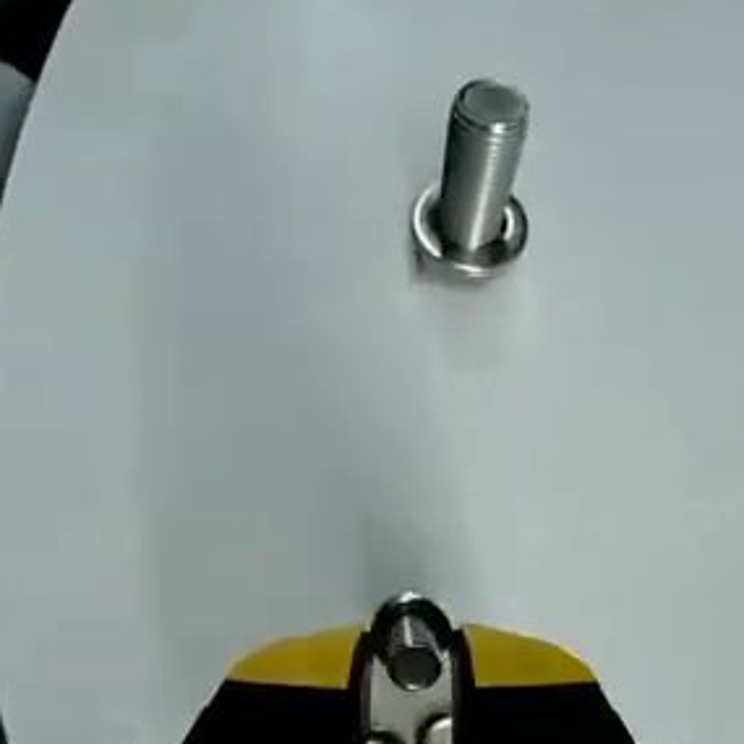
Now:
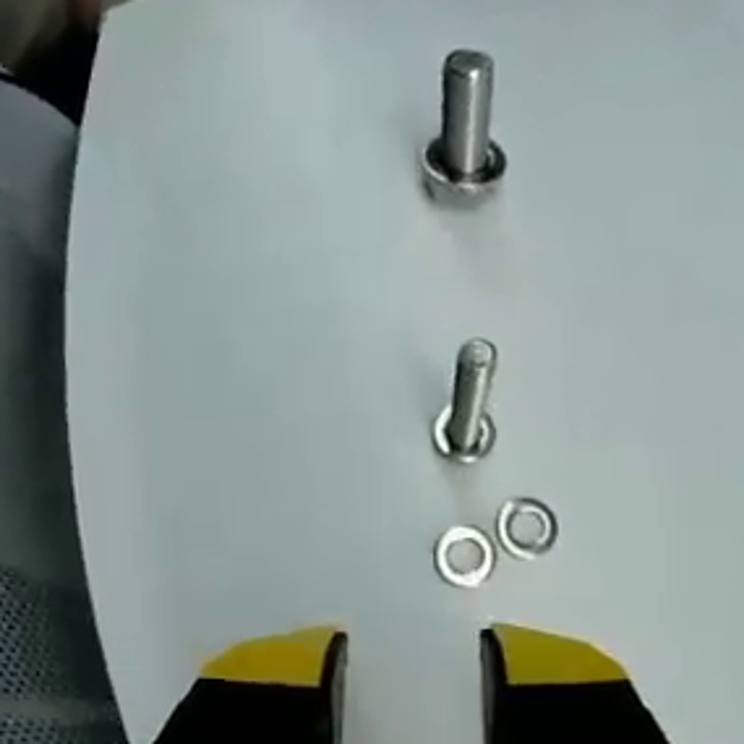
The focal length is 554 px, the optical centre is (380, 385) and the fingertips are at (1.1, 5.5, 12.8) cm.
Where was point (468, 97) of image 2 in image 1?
[485, 157]
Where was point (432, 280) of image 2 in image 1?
[414, 371]
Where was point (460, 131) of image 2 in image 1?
[468, 198]
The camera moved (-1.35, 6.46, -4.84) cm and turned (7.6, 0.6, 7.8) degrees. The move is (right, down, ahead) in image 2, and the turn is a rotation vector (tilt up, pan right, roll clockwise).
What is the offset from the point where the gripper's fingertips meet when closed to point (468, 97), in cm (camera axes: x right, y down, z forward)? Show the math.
In image 1: (485, 157)
Lens distortion: too large to triangulate
Depth by eye ~ 18.4 cm
Right of the camera ~ 3.3 cm
Down from the camera ~ -10.7 cm
Offset = (right, down, depth) - fingertips = (3.3, -10.7, 18.4) - (1.1, 5.5, 12.8) = (2.2, -16.2, 5.6) cm
Would closing now pinch that exact spot? no
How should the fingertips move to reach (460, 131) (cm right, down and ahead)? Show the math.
In image 1: (468, 198)
Lens distortion: too large to triangulate
Depth by eye ~ 19.9 cm
Right of the camera ~ 3.1 cm
Down from the camera ~ -9.9 cm
Offset = (right, down, depth) - fingertips = (3.1, -9.9, 19.9) - (1.1, 5.5, 12.8) = (2.0, -15.4, 7.1) cm
Would closing now pinch that exact spot? no
